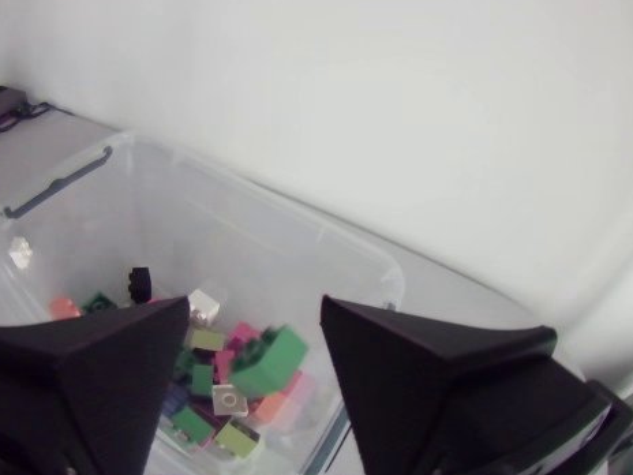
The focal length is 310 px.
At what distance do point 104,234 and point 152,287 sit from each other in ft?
0.29

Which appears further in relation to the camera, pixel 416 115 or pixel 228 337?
pixel 416 115

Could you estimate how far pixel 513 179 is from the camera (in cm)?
39.4

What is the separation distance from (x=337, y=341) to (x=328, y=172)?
0.41 metres

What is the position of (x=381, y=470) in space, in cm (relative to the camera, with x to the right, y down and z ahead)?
(2.2, 6.6, 6.9)

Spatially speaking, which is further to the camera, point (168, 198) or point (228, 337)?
point (228, 337)

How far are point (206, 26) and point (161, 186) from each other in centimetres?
30.0

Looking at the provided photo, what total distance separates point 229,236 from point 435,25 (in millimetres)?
352

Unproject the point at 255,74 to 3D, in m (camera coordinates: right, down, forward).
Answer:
(-0.083, -0.244, 0.412)

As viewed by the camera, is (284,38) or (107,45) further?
(107,45)

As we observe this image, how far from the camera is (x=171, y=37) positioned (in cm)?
39.5

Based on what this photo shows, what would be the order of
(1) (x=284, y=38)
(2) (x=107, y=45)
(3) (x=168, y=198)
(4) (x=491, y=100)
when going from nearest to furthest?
(3) (x=168, y=198) → (4) (x=491, y=100) → (1) (x=284, y=38) → (2) (x=107, y=45)

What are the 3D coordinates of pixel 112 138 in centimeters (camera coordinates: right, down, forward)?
(-18.9, -9.4, 23.6)

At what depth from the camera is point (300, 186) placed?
520 mm

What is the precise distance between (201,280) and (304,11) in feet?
1.20

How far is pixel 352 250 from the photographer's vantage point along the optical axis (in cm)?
22.4

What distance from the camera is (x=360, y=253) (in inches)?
8.74

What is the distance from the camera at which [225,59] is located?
0.41 metres

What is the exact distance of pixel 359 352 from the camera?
8.6cm

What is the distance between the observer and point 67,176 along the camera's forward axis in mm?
200

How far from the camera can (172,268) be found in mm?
322

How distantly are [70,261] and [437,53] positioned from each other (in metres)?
0.55

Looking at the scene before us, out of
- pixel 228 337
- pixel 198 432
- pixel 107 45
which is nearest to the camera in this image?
pixel 198 432
